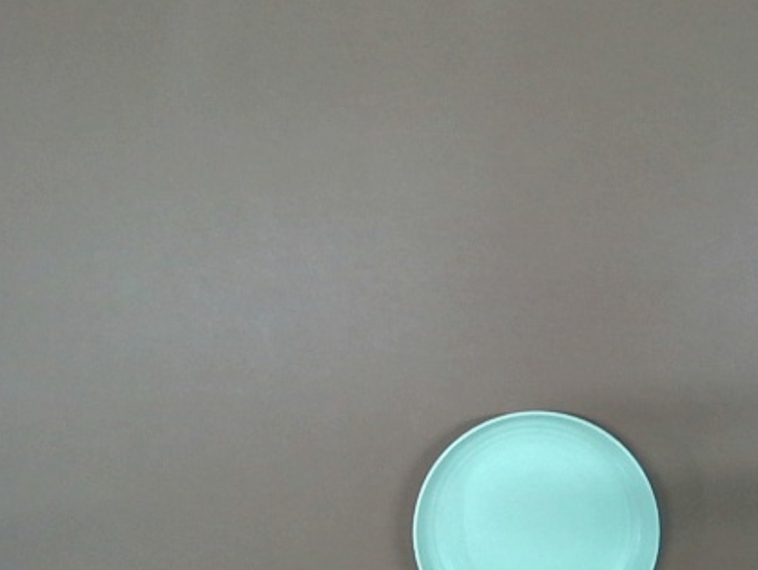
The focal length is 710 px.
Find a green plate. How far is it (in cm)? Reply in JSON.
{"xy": [535, 529], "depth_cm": 59.1}
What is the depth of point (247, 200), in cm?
58.3
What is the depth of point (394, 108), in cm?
57.8
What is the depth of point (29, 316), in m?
0.59
